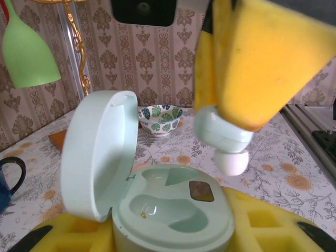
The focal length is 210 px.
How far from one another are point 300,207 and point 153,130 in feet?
1.065

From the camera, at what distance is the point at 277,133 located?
1.679 ft

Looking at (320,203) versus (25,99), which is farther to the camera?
(25,99)

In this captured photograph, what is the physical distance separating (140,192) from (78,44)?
1.554ft

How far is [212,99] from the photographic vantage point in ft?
0.283

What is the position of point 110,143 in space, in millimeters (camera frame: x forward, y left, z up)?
(82, 23, -7)

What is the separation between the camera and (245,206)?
6.9 cm

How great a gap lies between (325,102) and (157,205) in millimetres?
785

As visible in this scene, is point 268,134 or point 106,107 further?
point 268,134

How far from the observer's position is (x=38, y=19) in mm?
606

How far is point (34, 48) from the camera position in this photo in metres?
0.360

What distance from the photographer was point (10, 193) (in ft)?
1.104

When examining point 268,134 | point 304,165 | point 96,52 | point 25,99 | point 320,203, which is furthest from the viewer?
point 96,52

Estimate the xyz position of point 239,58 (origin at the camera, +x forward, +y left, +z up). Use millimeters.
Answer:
(62, -22, 21)

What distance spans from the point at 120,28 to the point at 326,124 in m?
0.689

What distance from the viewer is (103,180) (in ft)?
0.242

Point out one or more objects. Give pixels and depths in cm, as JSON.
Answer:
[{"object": "charging case", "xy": [173, 215], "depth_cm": 6.8}]

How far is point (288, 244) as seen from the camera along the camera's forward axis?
0.055m
